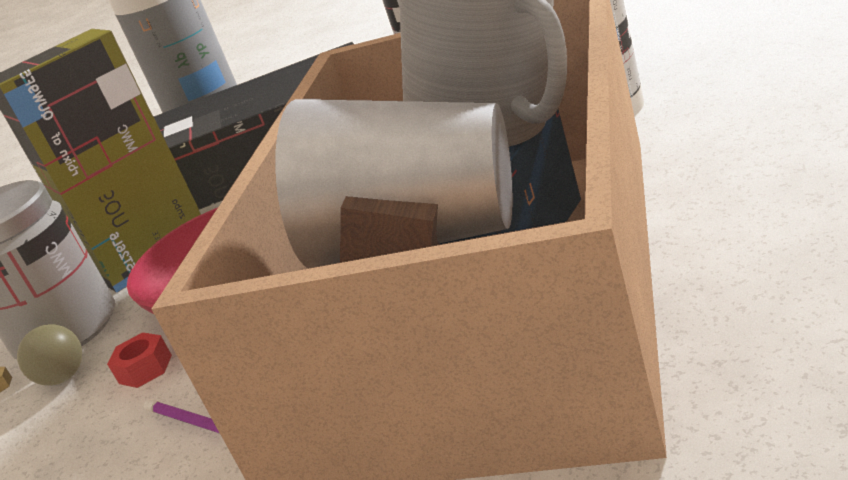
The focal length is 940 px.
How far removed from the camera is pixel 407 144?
0.438 metres

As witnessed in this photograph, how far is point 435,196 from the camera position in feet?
1.434

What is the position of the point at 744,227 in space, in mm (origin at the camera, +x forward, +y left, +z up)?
(536, -183, 7)

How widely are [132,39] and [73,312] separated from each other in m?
0.308

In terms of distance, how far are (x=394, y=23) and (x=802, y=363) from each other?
1.475ft

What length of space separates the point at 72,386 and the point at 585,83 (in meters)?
0.393

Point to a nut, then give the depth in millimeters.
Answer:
(139,360), 581 millimeters

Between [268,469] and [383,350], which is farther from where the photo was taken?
[268,469]

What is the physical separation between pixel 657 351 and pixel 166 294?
238mm

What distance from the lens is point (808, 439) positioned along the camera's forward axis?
393 mm

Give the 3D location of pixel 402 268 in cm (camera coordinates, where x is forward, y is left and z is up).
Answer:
(37.5, 0.9, -1.1)

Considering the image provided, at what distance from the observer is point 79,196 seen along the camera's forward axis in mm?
676

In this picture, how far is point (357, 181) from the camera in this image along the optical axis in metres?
0.438

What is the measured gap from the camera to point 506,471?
0.428 metres

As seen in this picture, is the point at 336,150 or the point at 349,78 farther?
the point at 349,78

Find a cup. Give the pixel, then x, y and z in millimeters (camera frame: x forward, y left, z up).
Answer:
(390, 167), at (437, 16, 34)

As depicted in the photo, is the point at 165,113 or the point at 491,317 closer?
the point at 491,317

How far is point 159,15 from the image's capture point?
0.826 meters

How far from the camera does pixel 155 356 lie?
0.586 m
